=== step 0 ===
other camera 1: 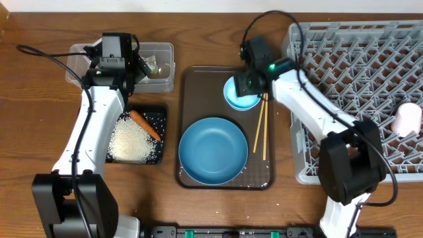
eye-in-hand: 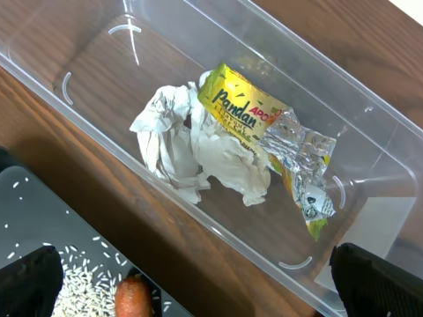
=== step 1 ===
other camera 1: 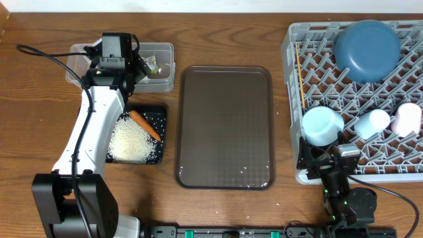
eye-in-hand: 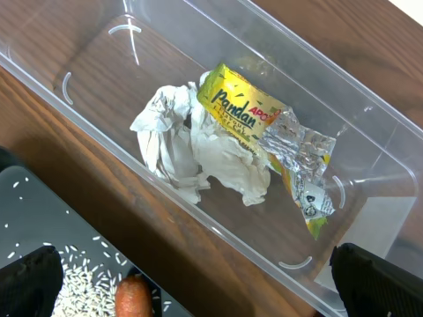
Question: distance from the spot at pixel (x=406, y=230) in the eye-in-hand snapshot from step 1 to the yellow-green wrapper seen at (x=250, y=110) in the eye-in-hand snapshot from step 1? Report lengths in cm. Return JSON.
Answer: {"result_cm": 14.4}

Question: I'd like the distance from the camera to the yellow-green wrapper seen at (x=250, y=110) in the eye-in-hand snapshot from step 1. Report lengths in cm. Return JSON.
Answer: {"result_cm": 24.3}

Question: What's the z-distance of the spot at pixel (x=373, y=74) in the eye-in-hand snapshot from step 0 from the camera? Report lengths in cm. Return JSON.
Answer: {"result_cm": 31.7}

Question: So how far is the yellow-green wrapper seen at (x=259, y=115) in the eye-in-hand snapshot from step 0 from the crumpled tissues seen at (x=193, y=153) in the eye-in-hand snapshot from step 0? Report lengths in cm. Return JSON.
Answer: {"result_cm": 6.4}

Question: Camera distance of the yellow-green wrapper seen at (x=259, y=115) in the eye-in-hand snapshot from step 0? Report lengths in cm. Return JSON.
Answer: {"result_cm": 24.1}

